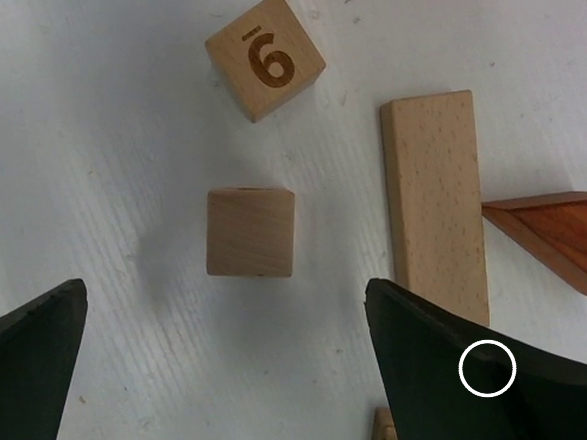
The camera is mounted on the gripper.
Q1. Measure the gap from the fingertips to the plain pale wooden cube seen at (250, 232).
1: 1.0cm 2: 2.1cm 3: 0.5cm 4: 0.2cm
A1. 2

